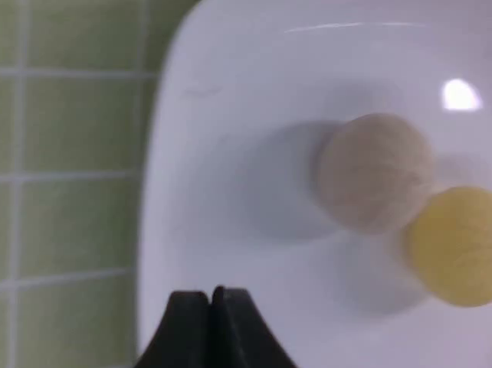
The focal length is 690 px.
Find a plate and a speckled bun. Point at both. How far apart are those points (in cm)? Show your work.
Plate: at (301, 53), depth: about 30.6 cm
Speckled bun: at (376, 155), depth: about 28.8 cm
Difference in the image plane: about 5.3 cm
Depth difference = 30.6 - 28.8 = 1.8 cm
Distance = sqrt(difference in the image plane^2 + depth difference^2) = sqrt(5.3^2 + 1.8^2) = 5.6 cm
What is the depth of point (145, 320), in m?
0.275
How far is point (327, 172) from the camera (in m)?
0.296
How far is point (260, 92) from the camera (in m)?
0.302
